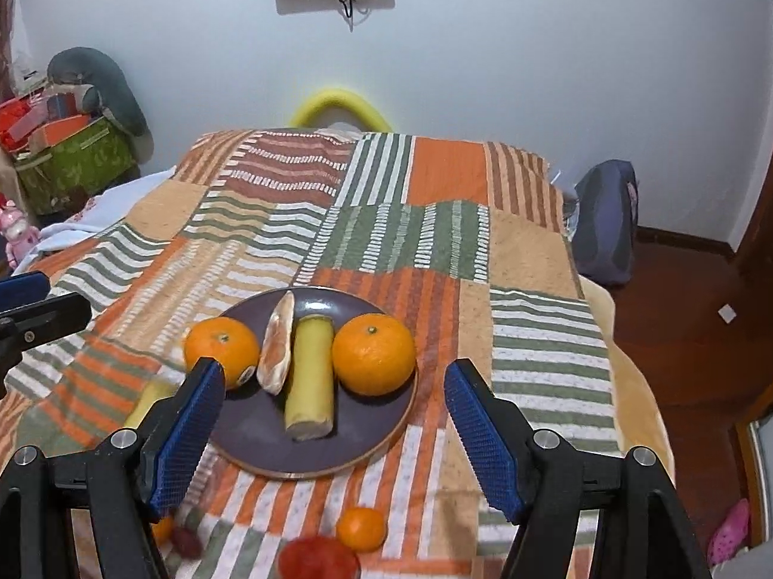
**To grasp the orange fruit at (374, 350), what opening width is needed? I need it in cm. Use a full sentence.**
The true width of the orange fruit at (374, 350) is 6.4 centimetres.

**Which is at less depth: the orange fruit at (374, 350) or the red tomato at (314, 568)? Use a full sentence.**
When the orange fruit at (374, 350) and the red tomato at (314, 568) are compared by distance to the camera, the closer is the red tomato.

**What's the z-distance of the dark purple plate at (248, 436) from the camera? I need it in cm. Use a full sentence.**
The distance between the lens and the dark purple plate at (248, 436) is 26.2 centimetres.

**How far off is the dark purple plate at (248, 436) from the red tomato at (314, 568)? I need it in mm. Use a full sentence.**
The actual distance between the red tomato at (314, 568) and the dark purple plate at (248, 436) is close to 121 millimetres.

